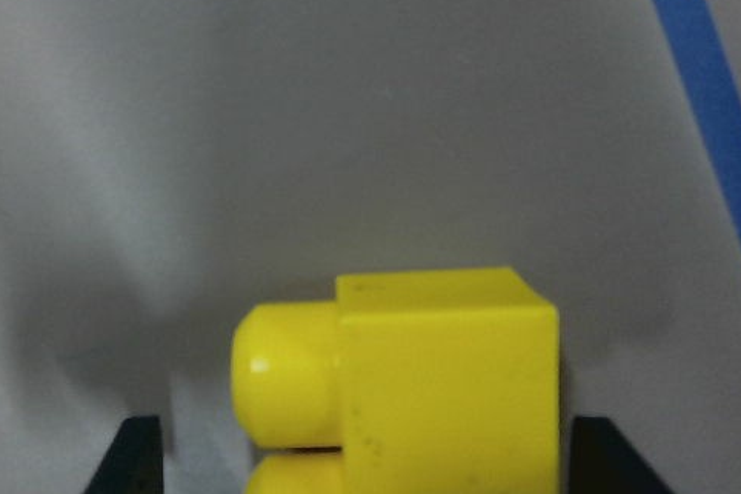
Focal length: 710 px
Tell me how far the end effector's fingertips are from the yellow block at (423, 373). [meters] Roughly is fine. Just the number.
0.04
